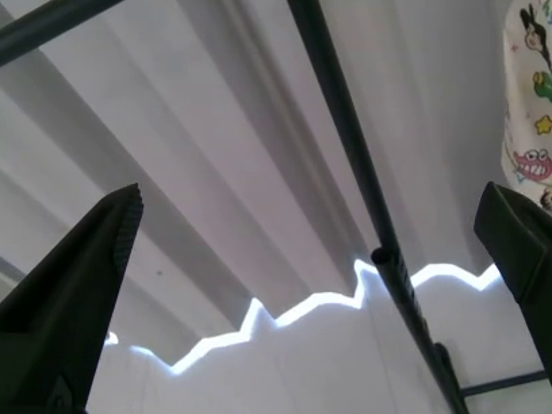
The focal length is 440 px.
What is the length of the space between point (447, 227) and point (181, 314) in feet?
2.401

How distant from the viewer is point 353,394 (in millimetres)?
1122

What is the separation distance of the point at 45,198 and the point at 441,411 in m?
0.995

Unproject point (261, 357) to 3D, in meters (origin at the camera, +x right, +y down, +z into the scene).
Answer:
(-0.040, 0.438, 1.267)

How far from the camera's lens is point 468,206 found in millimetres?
1024

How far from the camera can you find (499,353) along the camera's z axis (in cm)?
107.0

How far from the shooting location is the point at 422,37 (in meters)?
0.684

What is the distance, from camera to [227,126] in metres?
0.805

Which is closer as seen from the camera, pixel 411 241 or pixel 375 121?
pixel 375 121

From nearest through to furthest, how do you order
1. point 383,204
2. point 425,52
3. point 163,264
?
point 383,204
point 425,52
point 163,264

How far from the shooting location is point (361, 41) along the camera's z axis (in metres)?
0.684

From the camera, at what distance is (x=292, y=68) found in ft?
2.374

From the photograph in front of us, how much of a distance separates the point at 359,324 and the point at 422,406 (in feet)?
0.863

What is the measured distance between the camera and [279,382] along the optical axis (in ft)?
3.973

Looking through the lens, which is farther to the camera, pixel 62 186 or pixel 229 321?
pixel 229 321

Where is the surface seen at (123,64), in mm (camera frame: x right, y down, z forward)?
(-243, -228, 701)

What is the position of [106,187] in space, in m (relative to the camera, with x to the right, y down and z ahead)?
(-0.339, -0.039, 0.877)

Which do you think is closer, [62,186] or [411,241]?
[62,186]

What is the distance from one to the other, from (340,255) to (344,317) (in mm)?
221

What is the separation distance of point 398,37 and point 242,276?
69.0 cm

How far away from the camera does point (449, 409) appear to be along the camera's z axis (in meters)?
0.999

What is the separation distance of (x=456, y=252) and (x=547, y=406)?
1.297 ft

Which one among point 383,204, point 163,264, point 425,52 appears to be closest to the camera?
point 383,204
